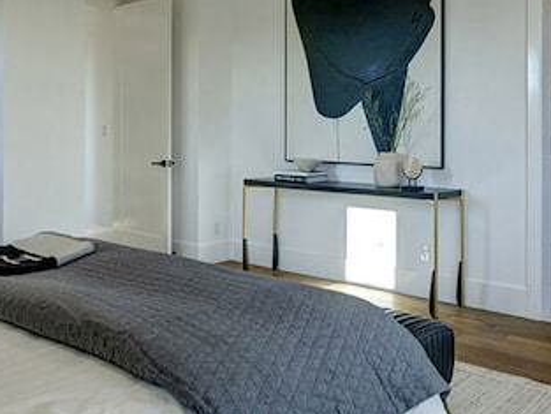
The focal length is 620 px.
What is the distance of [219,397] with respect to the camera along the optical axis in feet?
4.25

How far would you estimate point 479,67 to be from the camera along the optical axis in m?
3.84

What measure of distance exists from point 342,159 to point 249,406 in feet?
11.5

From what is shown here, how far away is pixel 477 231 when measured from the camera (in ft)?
13.0

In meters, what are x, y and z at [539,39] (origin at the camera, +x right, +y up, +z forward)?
(1.61, 1.02, 3.54)

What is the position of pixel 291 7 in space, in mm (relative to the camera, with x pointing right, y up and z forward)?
(134, 1625, 4949)

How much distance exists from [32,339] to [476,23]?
10.5ft

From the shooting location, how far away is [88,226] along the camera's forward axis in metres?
6.84

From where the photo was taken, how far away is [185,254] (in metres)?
5.64

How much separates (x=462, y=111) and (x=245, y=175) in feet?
7.29

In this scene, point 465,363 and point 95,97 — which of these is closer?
point 465,363

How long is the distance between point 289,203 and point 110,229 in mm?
2341

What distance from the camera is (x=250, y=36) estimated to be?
5369 millimetres

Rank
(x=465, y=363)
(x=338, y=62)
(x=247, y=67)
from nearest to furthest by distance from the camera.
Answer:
(x=465, y=363) → (x=338, y=62) → (x=247, y=67)

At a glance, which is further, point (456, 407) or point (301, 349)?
point (456, 407)

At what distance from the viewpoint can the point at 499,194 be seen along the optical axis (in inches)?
151

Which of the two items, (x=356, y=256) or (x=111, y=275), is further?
(x=356, y=256)

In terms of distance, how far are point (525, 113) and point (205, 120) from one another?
2834mm

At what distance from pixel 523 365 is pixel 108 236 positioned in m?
4.53

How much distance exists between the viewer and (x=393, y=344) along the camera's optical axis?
5.59 ft

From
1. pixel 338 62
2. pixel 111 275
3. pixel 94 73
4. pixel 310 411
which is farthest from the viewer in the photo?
pixel 94 73

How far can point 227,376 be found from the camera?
53.2 inches

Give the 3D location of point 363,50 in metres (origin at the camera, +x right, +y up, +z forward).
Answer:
(0.66, 1.16, 4.46)
